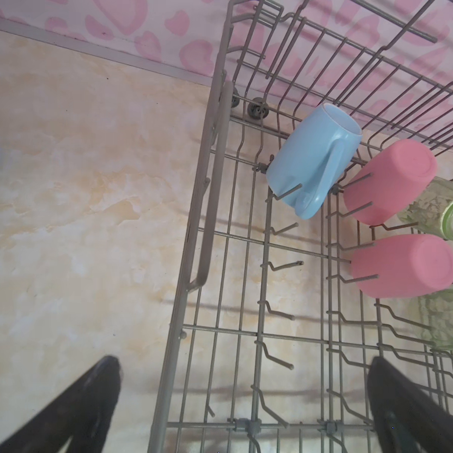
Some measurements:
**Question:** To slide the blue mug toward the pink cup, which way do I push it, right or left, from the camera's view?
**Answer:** right

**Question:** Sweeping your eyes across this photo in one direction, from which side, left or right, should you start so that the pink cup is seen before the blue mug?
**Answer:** right

